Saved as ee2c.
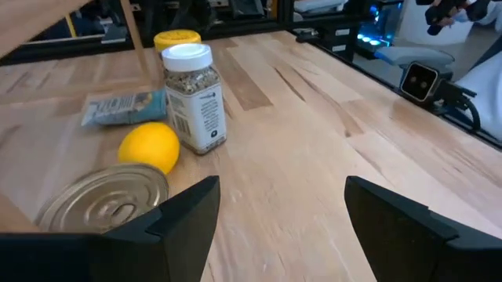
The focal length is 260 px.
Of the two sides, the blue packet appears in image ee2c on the left.
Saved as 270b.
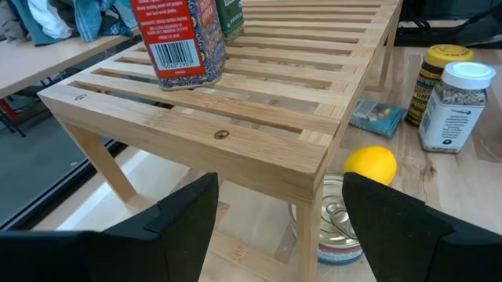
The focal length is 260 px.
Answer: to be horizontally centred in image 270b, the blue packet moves left.
